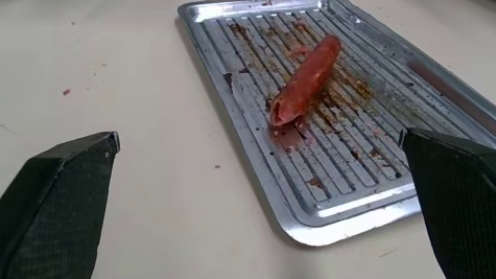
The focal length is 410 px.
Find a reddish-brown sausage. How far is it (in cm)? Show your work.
Position in the image: (289, 105)
Opposite edges: (295, 73), (318, 91)
Apparent size = √((318 − 295)² + (91 − 73)²) = 29 px
Real size ≈ 1.7 cm
Depth = focal length × real size / apparent size = 410 × 1.7 / 29 = 24.0 cm
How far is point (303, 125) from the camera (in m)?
0.224
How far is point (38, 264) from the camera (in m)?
0.063
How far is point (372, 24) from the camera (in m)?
0.318
